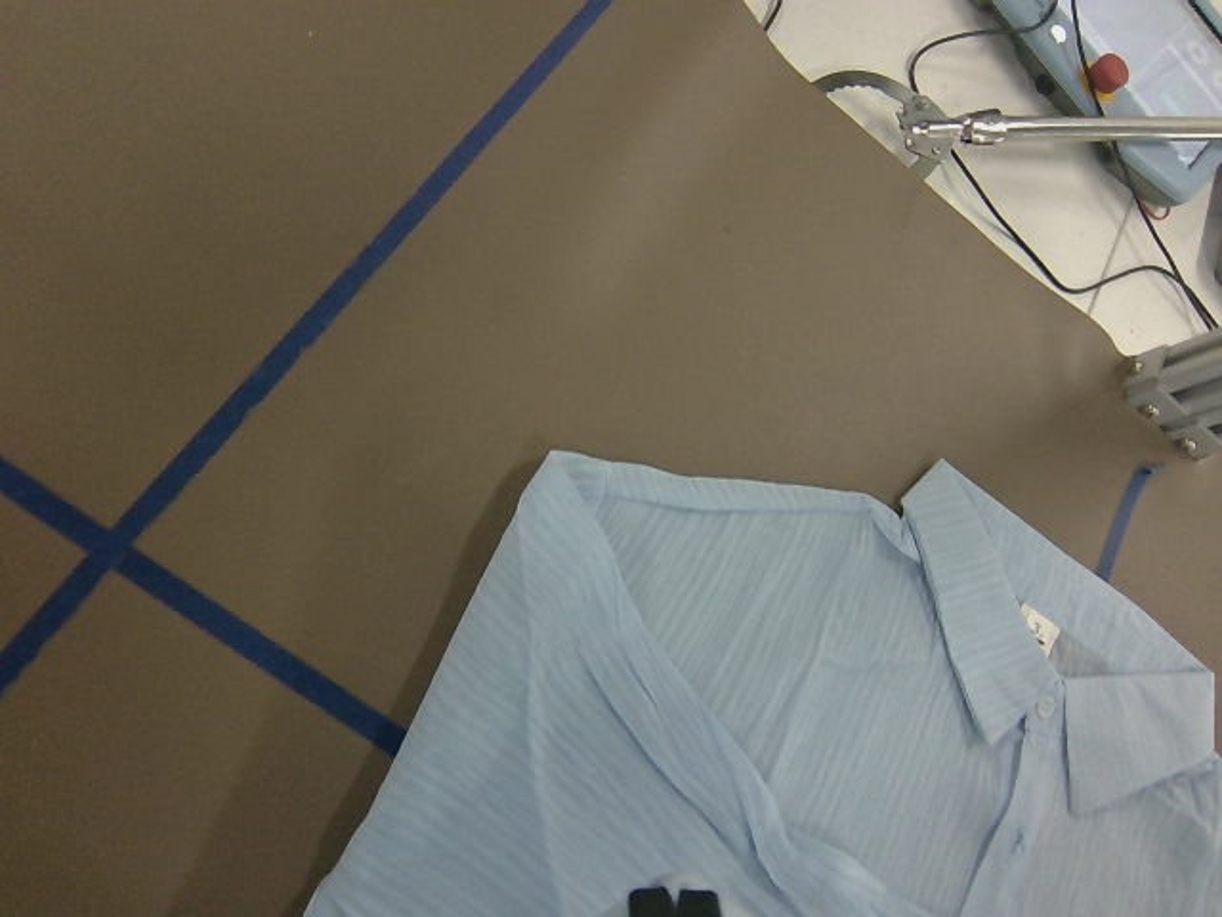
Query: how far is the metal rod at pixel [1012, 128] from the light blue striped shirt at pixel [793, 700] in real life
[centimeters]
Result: 48.9
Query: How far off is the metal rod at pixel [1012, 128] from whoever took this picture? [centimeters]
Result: 65.7
